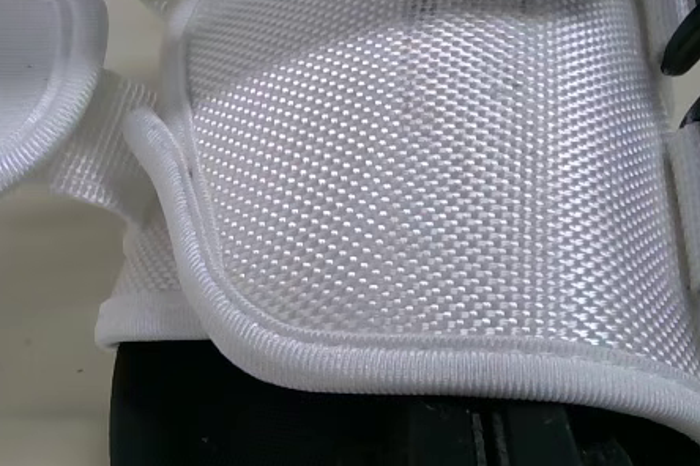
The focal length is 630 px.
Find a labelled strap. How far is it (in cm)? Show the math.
Position in the image: (93, 169)
Opposite edges: (91, 203), (140, 84)
Size in the image = sqrt((140 - 91)^2 + (203 - 84)^2) = 129 px
Real size ≈ 2.4 cm
Depth = focal length * real size / size in the image = 630 * 2.4 / 129 = 11.7 cm
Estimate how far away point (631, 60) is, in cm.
10.1
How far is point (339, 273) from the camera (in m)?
0.079
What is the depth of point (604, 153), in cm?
8.9
